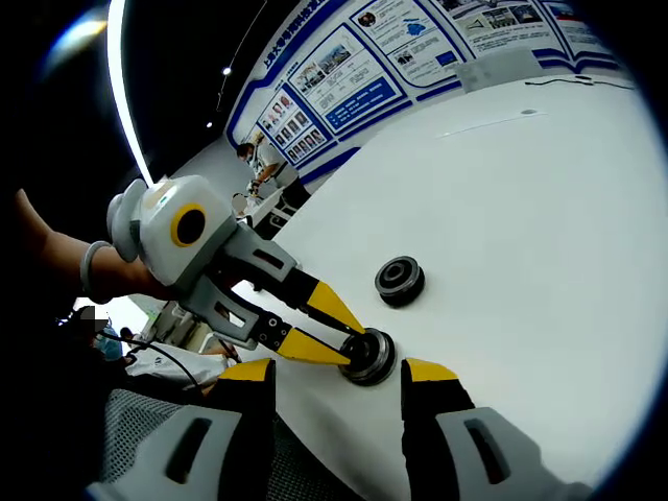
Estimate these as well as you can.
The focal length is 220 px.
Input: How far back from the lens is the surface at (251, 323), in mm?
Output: Around 135 millimetres.
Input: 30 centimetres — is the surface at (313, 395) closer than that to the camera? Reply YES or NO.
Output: YES.
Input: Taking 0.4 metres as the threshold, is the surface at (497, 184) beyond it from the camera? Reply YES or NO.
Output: NO.
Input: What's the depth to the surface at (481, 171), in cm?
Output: Around 23.3 centimetres.
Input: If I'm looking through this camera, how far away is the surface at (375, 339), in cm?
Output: Around 14.7 centimetres.
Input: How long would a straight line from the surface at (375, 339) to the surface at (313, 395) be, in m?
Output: Around 0.077 metres.
